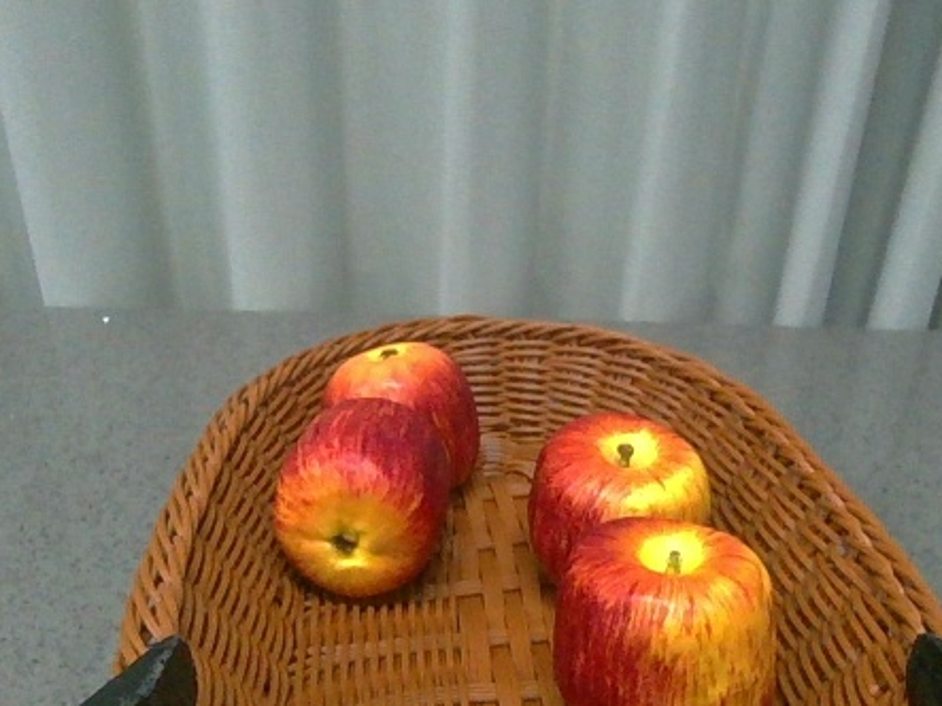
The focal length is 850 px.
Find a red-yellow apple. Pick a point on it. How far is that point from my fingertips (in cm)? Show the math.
Where the fingertips would meet: at (535, 651), depth ≈ 10.2 cm
Red-yellow apple: at (662, 641), depth ≈ 23.0 cm
Ahead = object depth - fingertip depth = 23.0 - 10.2 = 12.8 cm
Right of the fingertips ≈ 4.6 cm
Down from the fingertips ≈ 2.4 cm
Total distance = √(ahead² + right² + down²) = √(12.8² + 4.6² + 2.4²) = 13.8 cm
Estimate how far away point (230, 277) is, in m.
0.655
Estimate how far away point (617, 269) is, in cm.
65.0
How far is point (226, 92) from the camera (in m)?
0.581
